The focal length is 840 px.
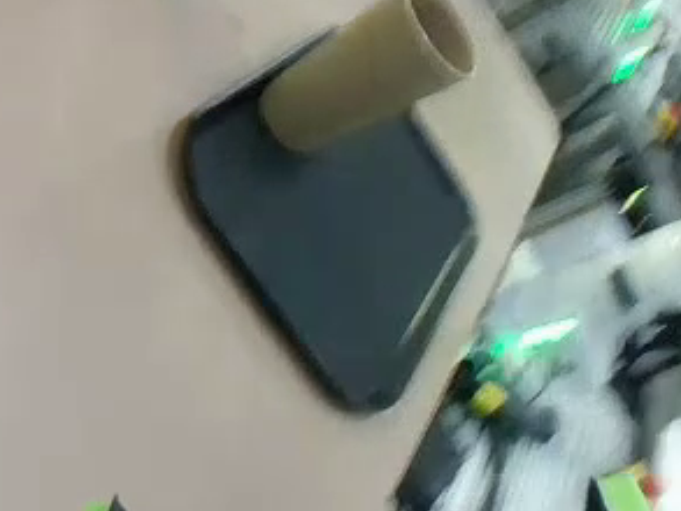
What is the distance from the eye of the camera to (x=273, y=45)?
709 millimetres

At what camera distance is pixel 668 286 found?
1.030 meters

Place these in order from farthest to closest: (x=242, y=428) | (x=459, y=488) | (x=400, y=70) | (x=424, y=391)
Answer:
1. (x=459, y=488)
2. (x=424, y=391)
3. (x=400, y=70)
4. (x=242, y=428)

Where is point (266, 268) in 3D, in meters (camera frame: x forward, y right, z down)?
(0.599, -0.053, 0.009)

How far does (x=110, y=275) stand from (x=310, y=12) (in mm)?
394

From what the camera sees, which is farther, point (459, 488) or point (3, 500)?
point (459, 488)

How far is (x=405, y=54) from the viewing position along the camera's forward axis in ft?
1.862

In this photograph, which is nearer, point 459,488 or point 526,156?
point 459,488

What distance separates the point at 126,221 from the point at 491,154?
565 mm

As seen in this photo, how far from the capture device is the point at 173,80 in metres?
0.596

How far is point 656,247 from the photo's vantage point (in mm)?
1042

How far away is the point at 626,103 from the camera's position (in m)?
2.333

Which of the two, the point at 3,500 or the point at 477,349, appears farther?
the point at 477,349

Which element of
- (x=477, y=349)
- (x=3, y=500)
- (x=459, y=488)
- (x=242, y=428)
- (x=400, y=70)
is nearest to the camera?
(x=3, y=500)

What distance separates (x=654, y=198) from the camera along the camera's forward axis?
8.961 ft

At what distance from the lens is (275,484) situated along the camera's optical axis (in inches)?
20.97

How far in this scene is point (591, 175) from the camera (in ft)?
9.755

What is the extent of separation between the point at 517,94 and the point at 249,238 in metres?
0.653

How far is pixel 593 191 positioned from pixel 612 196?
73mm

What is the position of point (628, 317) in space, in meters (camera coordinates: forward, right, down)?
(1.078, 0.384, 0.085)

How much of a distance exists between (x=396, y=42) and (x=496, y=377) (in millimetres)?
560

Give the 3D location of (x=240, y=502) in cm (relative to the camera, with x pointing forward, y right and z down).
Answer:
(50.4, -6.1, 15.4)

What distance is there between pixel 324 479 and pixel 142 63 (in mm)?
318
